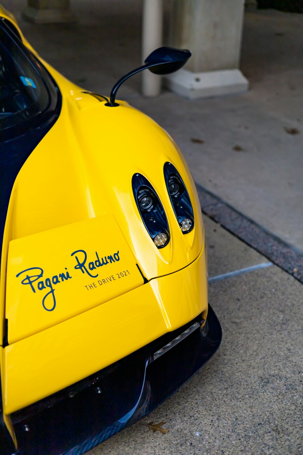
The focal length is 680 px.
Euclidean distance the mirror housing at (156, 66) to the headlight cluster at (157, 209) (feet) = 2.5
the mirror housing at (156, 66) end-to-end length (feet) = 1.4
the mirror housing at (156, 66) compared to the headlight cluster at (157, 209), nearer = headlight cluster
